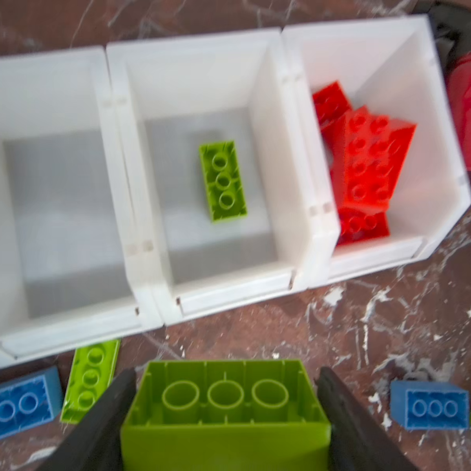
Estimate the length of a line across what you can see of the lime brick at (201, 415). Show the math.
Real span: about 5.7 cm
Edges: (126, 415), (325, 415)
Apparent span = 325 - 126 = 199 px
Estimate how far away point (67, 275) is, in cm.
22.7
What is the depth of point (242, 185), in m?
0.252
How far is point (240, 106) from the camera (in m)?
0.254
